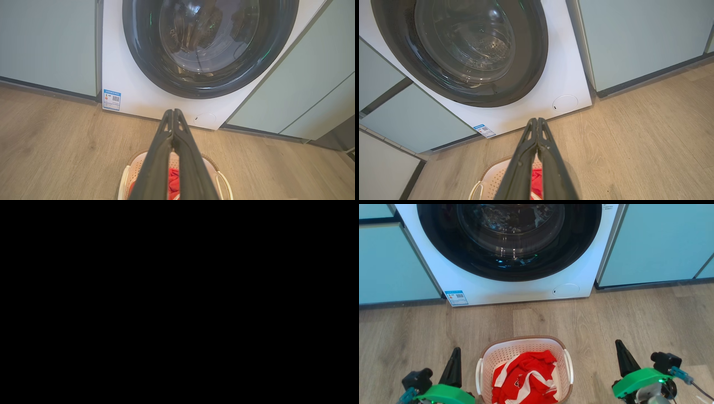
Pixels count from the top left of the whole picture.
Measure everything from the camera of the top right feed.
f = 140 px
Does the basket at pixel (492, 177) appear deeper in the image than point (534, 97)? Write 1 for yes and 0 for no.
0
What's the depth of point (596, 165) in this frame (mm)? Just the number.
453
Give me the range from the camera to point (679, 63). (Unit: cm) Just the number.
48.7
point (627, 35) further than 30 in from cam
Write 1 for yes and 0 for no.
0
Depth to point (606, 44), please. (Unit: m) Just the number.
0.437
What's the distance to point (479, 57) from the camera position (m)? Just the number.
0.469
